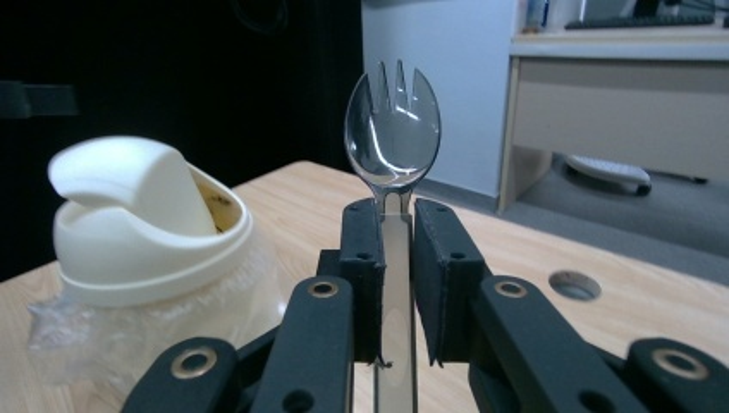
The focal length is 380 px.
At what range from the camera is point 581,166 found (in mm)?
1751

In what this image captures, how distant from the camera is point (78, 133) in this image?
1.035 metres

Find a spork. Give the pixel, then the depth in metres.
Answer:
(392, 140), 0.130 metres

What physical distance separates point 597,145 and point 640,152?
0.419ft

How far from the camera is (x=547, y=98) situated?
1343 mm

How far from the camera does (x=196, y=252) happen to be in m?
0.244

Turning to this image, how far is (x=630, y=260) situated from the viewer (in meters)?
0.418

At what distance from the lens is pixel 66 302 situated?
0.245 metres

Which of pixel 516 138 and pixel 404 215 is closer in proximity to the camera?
pixel 404 215

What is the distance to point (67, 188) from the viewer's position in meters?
0.222

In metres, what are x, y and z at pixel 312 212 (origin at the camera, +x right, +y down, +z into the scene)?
(-0.080, 0.010, 0.581)

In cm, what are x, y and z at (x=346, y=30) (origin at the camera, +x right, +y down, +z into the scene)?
(-6.7, -68.0, 144.1)

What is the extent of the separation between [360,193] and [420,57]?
3.799 ft

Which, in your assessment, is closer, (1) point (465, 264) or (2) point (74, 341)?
(1) point (465, 264)

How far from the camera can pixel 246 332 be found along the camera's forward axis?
0.910ft

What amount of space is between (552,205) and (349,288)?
5.883 feet

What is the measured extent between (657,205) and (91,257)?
6.433 ft
